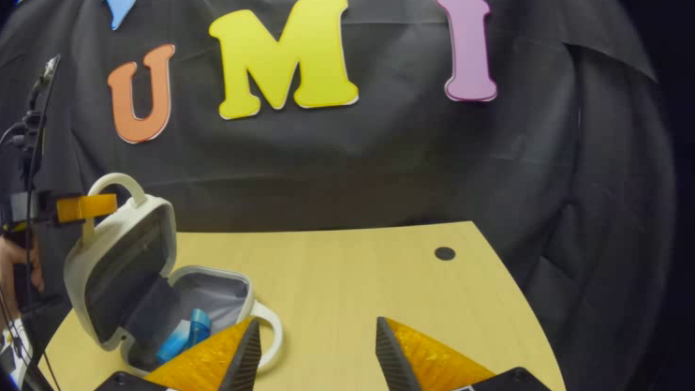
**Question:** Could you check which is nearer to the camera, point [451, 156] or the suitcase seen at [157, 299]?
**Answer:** suitcase seen at [157, 299]

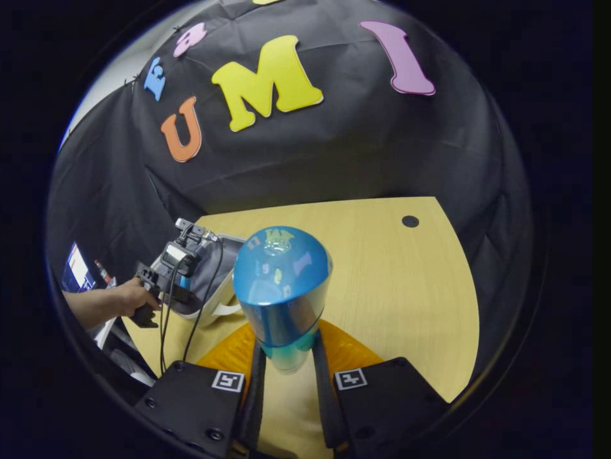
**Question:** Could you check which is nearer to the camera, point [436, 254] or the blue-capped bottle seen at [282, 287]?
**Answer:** blue-capped bottle seen at [282, 287]

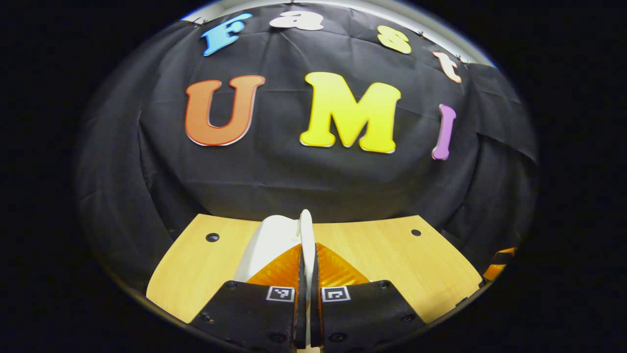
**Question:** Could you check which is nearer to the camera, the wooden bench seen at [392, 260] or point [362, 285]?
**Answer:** point [362, 285]

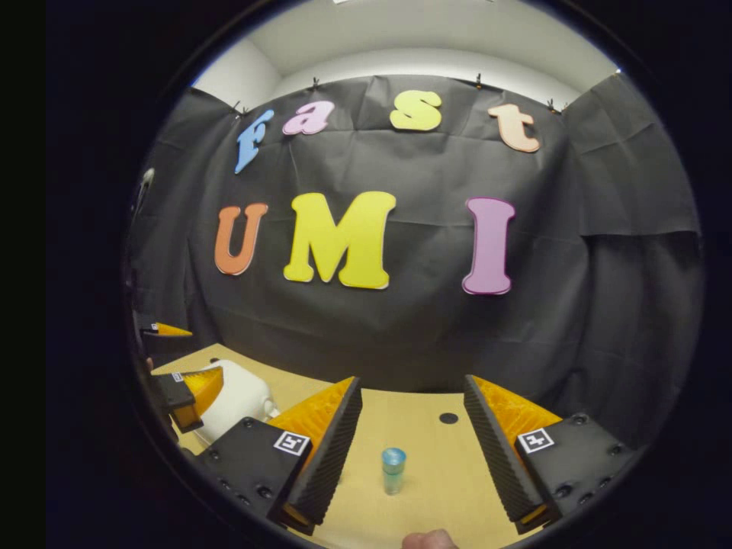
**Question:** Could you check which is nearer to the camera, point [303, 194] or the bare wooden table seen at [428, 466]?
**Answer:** bare wooden table seen at [428, 466]

